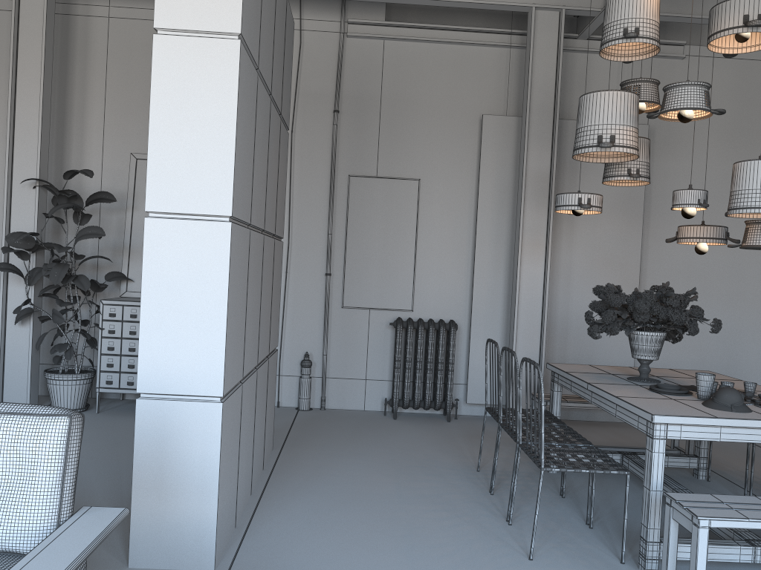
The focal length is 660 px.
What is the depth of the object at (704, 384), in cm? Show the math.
Endpoints: (703, 371), (703, 401)
Actual size ≈ 16.2 cm
Apparent size = 401 - 371 = 30 px
Depth = focal length × actual size / apparent size = 660 × 16.2 / 30 = 356.4 cm
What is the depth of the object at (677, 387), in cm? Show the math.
Endpoints: (659, 385), (695, 390)
Actual size ≈ 22.3 cm
Apparent size = √((695 - 659)² + (390 - 385)²) = 36 px
Depth = focal length × actual size / apparent size = 660 × 22.3 / 36 = 408.8 cm
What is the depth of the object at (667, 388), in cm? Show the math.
Endpoints: (649, 386), (689, 389)
Actual size ≈ 23.6 cm
Apparent size = √((689 - 649)² + (389 - 386)²) = 40 px
Depth = focal length × actual size / apparent size = 660 × 23.6 / 40 = 389.4 cm
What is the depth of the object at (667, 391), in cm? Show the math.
Endpoints: (648, 388), (691, 393)
Actual size ≈ 25.1 cm
Apparent size = √((691 - 648)² + (393 - 388)²) = 43 px
Depth = focal length × actual size / apparent size = 660 × 25.1 / 43 = 385.3 cm
